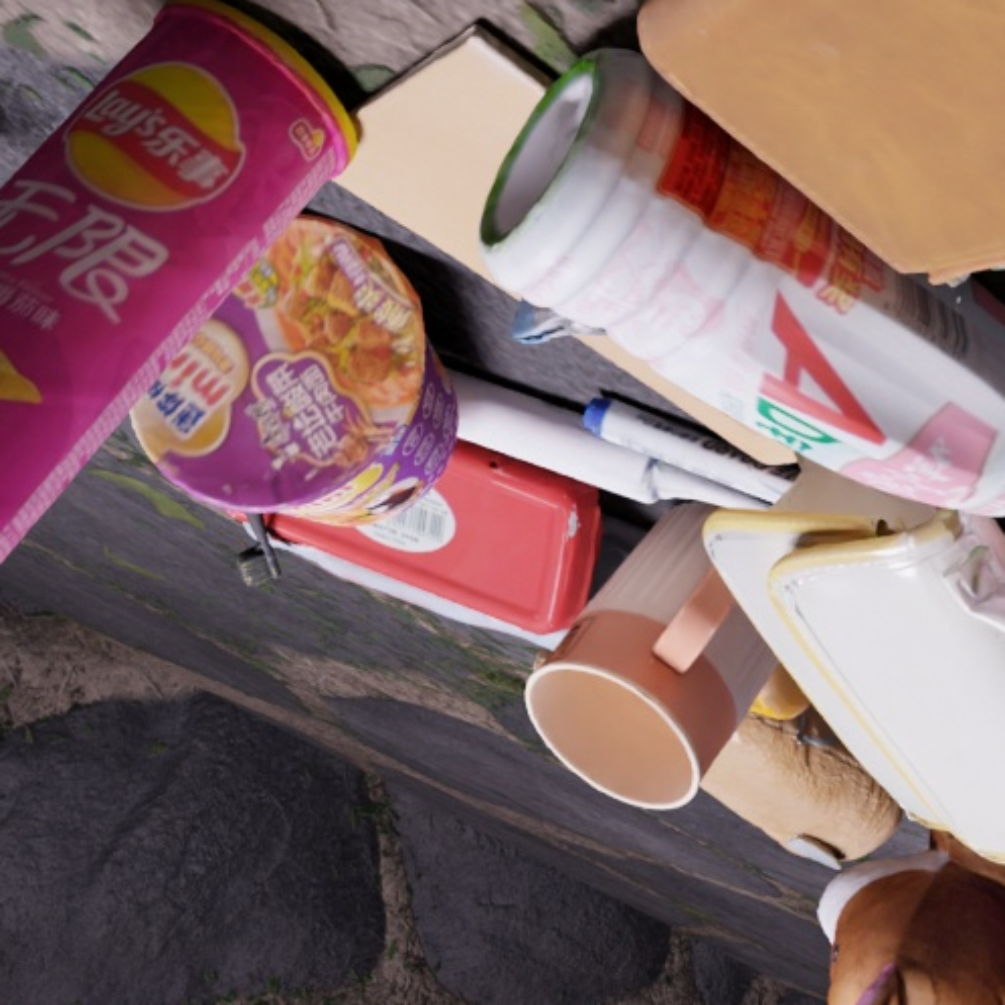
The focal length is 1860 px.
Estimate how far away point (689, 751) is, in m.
0.982
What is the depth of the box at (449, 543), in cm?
86.9
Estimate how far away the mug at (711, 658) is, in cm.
77.0
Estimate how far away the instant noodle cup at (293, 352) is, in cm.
70.7
